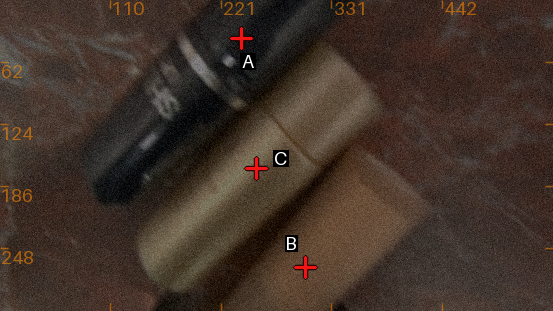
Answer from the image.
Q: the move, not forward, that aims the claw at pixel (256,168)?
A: 0.1 centimeters right and 5.4 centimeters up
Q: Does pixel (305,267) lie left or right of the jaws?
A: right
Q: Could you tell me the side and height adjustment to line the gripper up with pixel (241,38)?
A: 0.2 centimeters left and 7.8 centimeters up
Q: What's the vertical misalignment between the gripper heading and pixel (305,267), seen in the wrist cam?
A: 3.0 centimeters up
